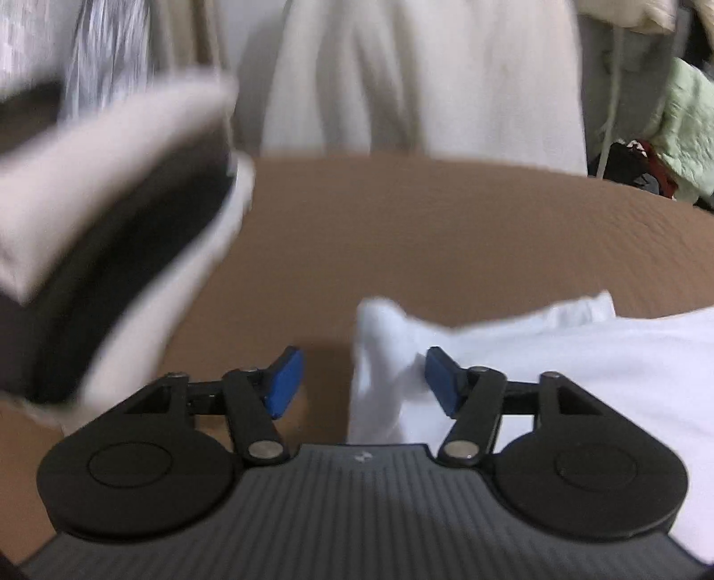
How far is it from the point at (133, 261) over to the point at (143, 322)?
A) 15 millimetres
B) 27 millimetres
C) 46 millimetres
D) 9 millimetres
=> C
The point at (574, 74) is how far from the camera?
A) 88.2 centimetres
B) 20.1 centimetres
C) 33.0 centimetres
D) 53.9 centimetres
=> D
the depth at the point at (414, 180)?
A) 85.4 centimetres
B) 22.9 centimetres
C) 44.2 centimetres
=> C
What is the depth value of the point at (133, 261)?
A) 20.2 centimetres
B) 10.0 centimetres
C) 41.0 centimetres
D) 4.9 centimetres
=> A
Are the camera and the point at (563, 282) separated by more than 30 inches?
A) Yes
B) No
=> B
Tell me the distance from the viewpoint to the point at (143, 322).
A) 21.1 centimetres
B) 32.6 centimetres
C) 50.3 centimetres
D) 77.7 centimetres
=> A
